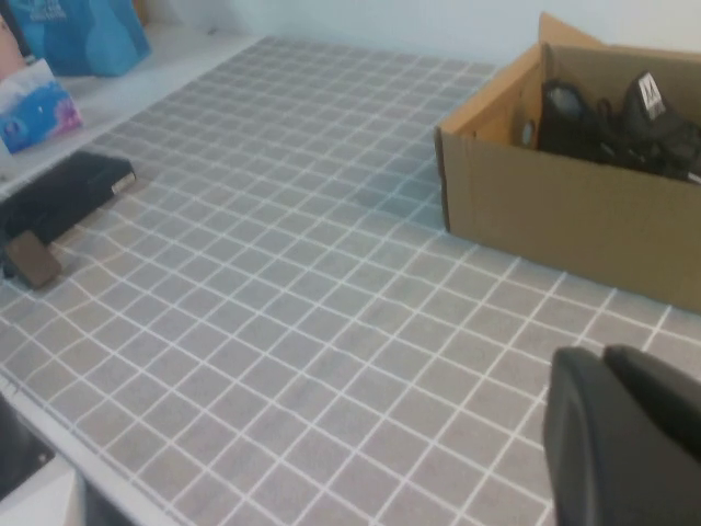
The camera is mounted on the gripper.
Q: Give the depth of point (571,189) relative to the camera. Roughly is fine. Tell me briefly.
A: 577 mm, roughly.
Q: Please determine how far apart point (78,241) and point (335,240) are. Roughly is fine. Tell me briefly.
A: Approximately 346 mm.
Q: Give me the direct distance from point (343,292) to point (571,189). Roughly is fine. Tell me briefly.
A: Best guess: 241 mm.
Q: Is point (564,282) farther from the camera than point (431,118), or is it the other way around? Tell me briefly.
A: Point (431,118) is deeper.
Q: Report the depth value at point (78,241). Roughly is fine. Tell me briefly.
A: I'd say 850 mm.
